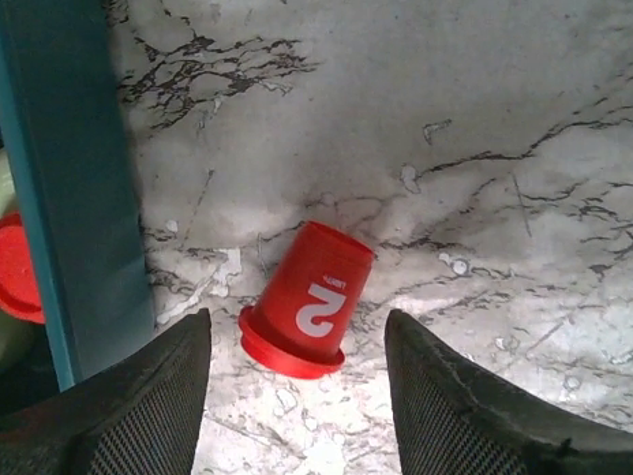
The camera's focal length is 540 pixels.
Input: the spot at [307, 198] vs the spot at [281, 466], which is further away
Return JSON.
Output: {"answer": "spot at [281, 466]"}
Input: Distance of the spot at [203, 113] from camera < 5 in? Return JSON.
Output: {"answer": false}
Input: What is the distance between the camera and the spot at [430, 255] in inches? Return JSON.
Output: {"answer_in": 7}
